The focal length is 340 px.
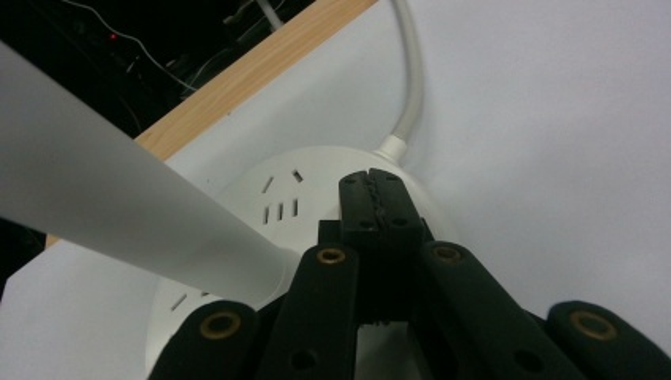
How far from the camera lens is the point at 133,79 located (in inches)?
56.21

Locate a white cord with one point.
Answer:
[413, 87]

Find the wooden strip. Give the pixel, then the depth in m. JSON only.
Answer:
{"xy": [253, 75], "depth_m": 0.280}

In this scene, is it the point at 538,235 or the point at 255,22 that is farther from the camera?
the point at 255,22

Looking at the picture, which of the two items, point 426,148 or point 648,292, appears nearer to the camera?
point 648,292

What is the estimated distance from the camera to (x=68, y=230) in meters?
0.062

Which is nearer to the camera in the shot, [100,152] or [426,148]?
[100,152]

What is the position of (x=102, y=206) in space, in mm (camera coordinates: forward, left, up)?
(62, 43, -3)

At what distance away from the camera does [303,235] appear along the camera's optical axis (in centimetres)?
11.8

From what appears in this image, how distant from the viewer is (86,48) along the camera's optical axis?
115.0cm

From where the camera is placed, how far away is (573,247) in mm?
108

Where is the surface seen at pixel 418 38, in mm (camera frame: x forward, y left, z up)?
(190, -47, 84)

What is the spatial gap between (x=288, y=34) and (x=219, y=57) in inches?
61.33

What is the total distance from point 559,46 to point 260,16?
182.3 centimetres

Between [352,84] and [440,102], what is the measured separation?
0.054 meters

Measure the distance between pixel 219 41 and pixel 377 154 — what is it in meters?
1.720

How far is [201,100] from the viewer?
0.299 metres

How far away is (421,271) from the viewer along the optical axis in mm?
69

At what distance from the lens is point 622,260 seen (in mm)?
101
